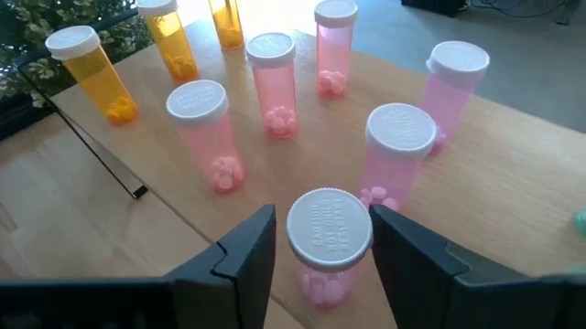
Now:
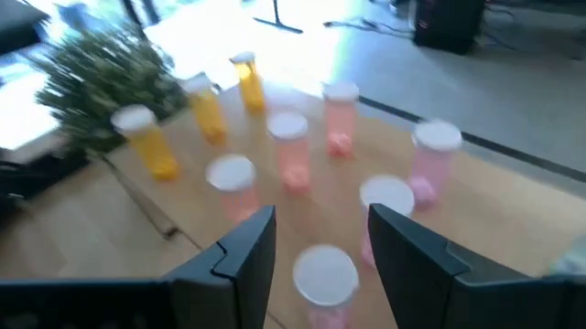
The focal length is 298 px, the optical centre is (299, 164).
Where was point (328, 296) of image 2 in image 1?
[330, 251]
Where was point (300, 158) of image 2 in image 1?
[287, 91]
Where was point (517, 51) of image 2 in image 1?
[505, 13]
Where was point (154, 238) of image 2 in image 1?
[121, 198]
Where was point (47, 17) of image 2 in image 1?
out of view
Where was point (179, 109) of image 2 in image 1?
[142, 48]
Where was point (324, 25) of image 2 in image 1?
out of view
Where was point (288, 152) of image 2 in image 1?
[272, 81]
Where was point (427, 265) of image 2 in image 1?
on the gripper
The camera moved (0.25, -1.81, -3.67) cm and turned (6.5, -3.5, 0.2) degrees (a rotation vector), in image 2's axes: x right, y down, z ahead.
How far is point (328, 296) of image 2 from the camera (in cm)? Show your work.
Same point in image 1: (330, 251)
Lens distortion: small
With the camera's turn undone = (330, 251) rotated by (-6.5, 3.5, -0.2) degrees = (351, 290)
Disparity in x = 351 - 328 = 23 px
Pixels from centre = 351 - 299 = 52 px
Depth = (focal length * move right - pixels from centre * move ahead) / disparity = (298 * 0.25 - 52 * (-3.67)) / 23 = (74.5 - (-190.84)) / 23 = 265.34 / 23 = 11.5 cm
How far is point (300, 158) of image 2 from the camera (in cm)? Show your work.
Same point in image 1: (287, 91)
Lens distortion: small
With the camera's turn undone = (287, 91) rotated by (-6.5, 3.5, -0.2) degrees = (305, 126)
Disparity in y = 126 - 158 = -32 px
Pixels from centre = 126 - 164 = -38 px
Depth = (focal length * move down - pixels from centre * move ahead) / disparity = (298 * (-1.81) - (-38) * (-3.67)) / (-32) = (-539.38 - 139.46) / (-32) = -678.84 / (-32) = 21.2 cm
